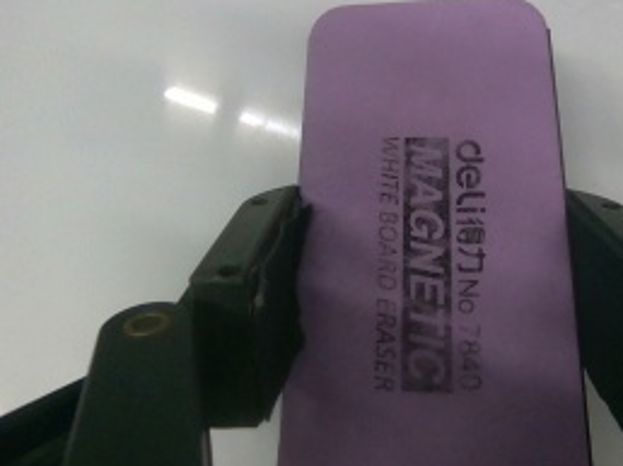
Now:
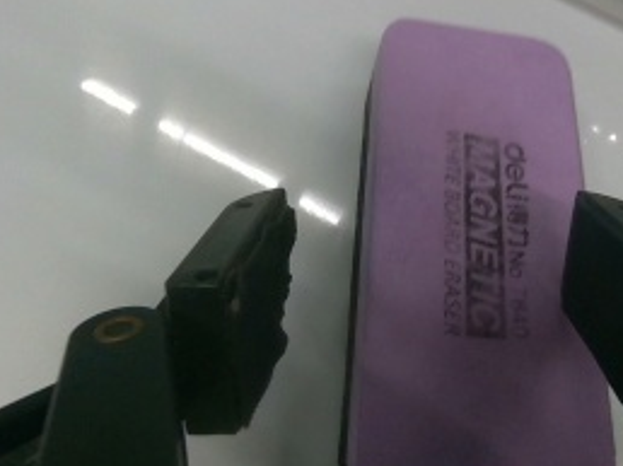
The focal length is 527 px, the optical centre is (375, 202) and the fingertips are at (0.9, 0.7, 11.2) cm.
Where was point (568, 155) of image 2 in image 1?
[543, 144]
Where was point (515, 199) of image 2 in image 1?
[468, 212]
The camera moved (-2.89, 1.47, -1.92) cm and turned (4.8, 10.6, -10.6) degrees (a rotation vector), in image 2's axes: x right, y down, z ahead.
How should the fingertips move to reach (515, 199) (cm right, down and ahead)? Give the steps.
Match in image 1: (468, 212)
Lens distortion: small
Corrected for the turn = (468, 212) rotated by (-4.8, -10.6, 10.6) degrees = (363, 264)
Disparity in x = 363 - 515 = -152 px
Pixels from centre = 363 - 375 = -12 px
Depth = (focal length · move right - pixels from centre · move ahead) / disparity = (527 · (-2.89) - (-12) · (-1.92)) / (-152) = (-1523.03 - 23.04) / (-152) = -1546.07 / (-152) = 10.2 cm
Right of the camera = (x - centre x) · depth / focal length = (515 - 375) · 10.2 / 527 = 2.7 cm
Down from the camera = (y - centre y) · depth / focal length = (199 - 202) · 10.2 / 527 = -0.1 cm
Offset = (right, down, depth) - fingertips = (2.7, -0.1, 10.2) - (0.9, 0.7, 11.2) = (1.8, -0.8, -1.0) cm
Would the fingertips close on that exact spot? maybe
